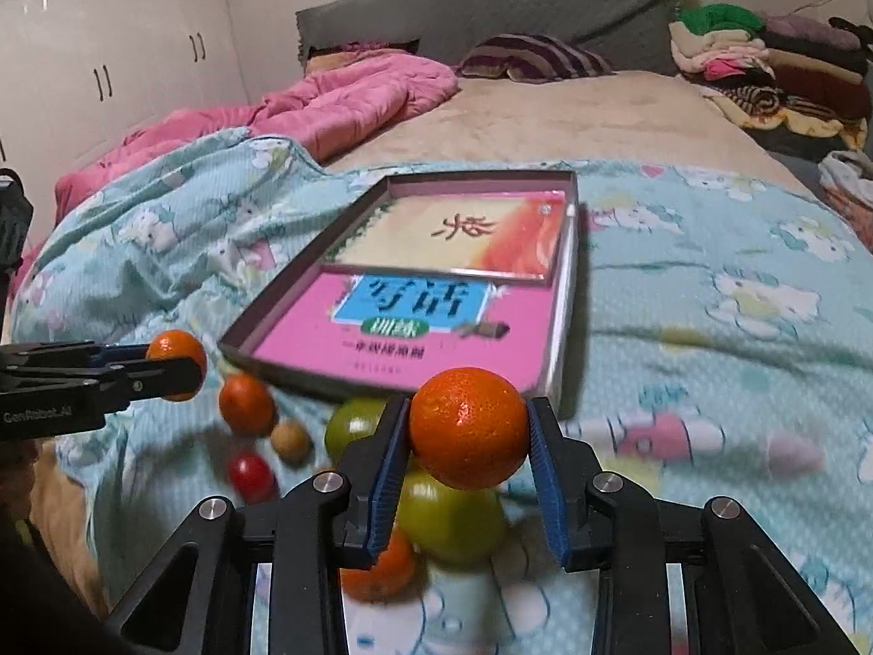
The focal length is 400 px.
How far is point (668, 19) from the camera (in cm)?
136.0
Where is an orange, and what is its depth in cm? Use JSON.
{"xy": [467, 417], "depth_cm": 10.3}
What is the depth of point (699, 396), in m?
0.190
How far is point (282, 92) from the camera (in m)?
0.992
